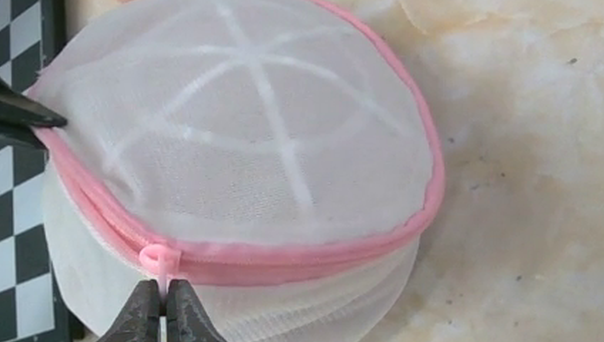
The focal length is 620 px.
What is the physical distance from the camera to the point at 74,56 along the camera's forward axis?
214 millimetres

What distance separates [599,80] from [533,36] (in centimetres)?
3.3

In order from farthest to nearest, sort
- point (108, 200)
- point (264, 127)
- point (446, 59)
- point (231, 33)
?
point (446, 59), point (231, 33), point (264, 127), point (108, 200)

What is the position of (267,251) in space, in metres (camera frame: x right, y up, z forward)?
(-0.010, -0.021, 0.163)

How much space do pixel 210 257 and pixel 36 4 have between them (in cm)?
37.4

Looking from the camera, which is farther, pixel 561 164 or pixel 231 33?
pixel 561 164

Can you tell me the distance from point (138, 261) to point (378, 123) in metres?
0.096

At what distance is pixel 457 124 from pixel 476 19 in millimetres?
50

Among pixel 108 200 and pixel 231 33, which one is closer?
pixel 108 200

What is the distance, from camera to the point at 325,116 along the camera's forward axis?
0.671 feet

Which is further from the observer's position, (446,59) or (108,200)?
(446,59)

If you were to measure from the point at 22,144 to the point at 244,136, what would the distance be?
0.080 metres

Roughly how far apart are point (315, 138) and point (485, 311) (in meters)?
0.119

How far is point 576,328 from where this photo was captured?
24.9cm

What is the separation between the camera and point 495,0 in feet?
0.983

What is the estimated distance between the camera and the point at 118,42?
214mm

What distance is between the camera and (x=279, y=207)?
0.175m

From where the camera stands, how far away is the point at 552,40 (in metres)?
0.283

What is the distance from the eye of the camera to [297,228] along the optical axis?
17.2 centimetres

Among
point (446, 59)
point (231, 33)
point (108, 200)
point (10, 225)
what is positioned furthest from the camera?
point (10, 225)

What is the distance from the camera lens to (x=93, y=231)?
16.7 centimetres

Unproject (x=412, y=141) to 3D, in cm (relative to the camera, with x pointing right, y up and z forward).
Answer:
(3.5, 0.9, 21.6)

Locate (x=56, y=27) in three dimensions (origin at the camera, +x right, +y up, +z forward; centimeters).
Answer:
(-17.9, 10.5, 43.2)
